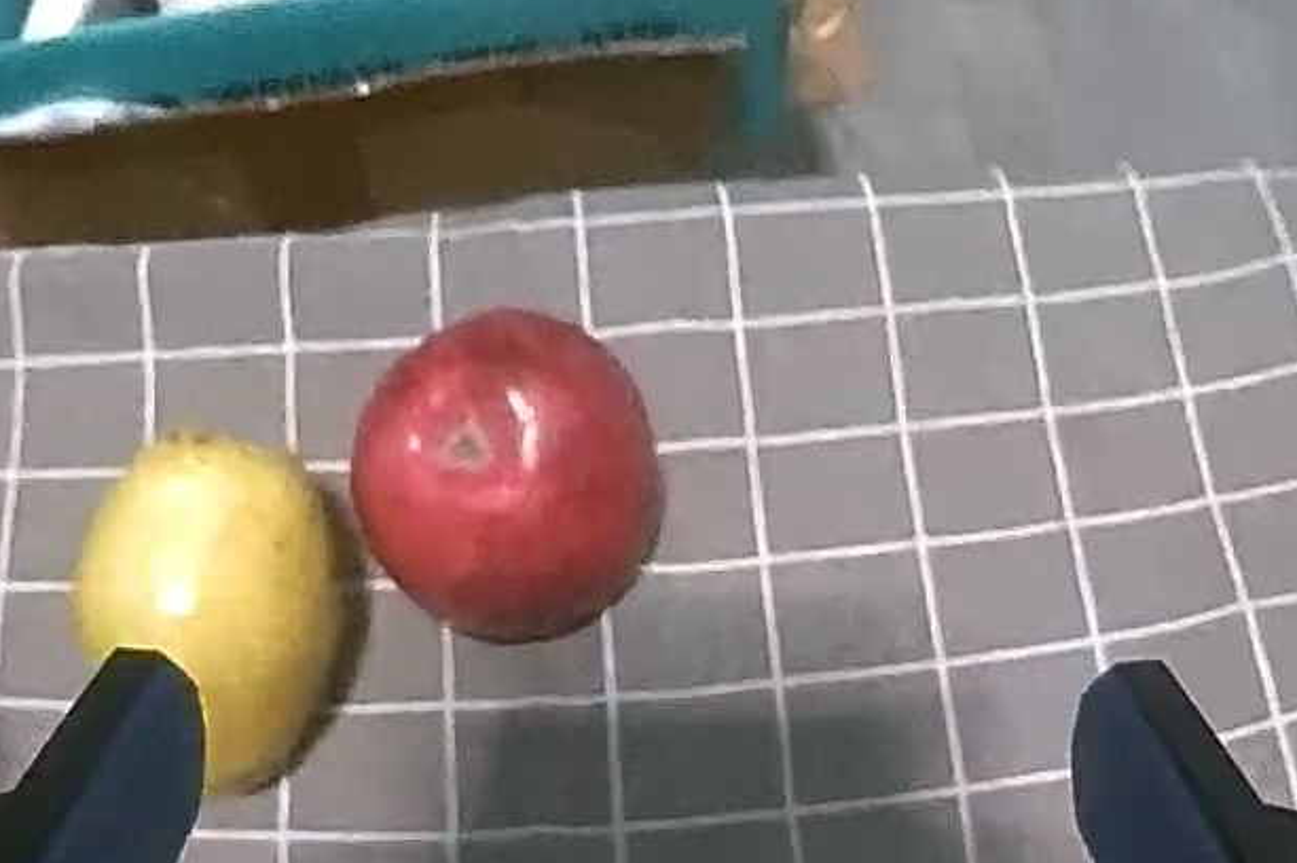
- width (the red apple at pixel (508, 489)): 67 mm
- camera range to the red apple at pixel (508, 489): 273 mm
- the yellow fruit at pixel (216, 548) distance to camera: 262 mm
